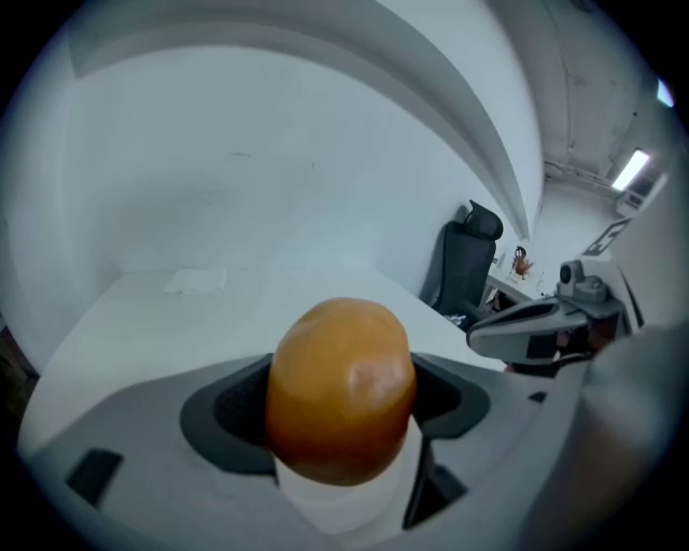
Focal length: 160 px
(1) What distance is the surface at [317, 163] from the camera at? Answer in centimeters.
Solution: 36.2cm
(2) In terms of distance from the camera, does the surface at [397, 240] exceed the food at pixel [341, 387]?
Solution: yes
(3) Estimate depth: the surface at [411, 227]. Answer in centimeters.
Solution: 61.2cm
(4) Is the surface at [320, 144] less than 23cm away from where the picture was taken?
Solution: no
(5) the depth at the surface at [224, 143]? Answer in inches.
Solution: 9.7in
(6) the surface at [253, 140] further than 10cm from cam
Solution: yes
